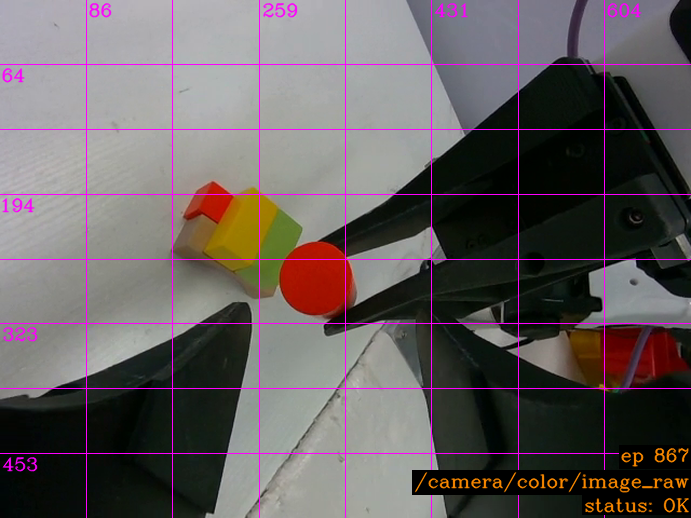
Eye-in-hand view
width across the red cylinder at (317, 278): 25 mm
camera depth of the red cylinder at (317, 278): 142 mm
